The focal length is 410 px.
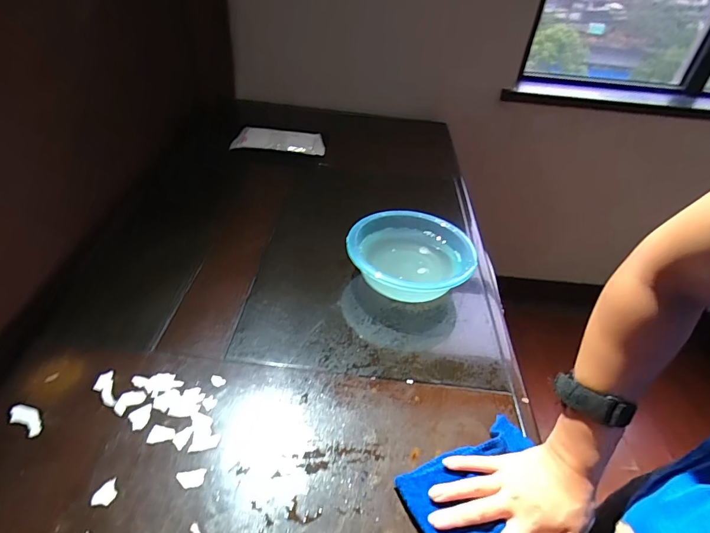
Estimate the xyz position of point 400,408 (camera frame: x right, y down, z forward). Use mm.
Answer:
(56, 173, 498)

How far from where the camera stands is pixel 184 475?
41.3cm

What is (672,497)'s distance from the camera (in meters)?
0.342

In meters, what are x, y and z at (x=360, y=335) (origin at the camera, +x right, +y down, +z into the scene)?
(0.007, 0.098, 0.583)

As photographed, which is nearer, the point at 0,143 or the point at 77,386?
the point at 77,386

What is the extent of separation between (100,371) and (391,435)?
360 millimetres

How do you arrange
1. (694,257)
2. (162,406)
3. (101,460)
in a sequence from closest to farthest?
(694,257) < (101,460) < (162,406)

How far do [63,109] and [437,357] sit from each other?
0.739 meters

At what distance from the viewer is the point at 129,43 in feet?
2.738

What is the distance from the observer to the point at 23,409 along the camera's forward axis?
0.447 meters

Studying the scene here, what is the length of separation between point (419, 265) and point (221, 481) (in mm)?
402

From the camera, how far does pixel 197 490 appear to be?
404 mm

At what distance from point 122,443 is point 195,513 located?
0.379 ft

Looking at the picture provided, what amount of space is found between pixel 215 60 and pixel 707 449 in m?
1.429

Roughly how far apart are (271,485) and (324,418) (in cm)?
9.2

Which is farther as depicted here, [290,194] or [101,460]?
[290,194]

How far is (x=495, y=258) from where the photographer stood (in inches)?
64.67

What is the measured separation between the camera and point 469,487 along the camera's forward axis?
16.36 inches

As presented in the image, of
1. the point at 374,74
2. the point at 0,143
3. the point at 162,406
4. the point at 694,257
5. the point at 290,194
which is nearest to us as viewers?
the point at 694,257

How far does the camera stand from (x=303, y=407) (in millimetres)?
488

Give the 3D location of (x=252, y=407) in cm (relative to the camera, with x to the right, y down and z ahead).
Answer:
(-12.2, 16.7, 48.4)

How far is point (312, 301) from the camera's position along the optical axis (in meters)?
0.631

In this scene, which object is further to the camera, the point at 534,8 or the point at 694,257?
the point at 534,8
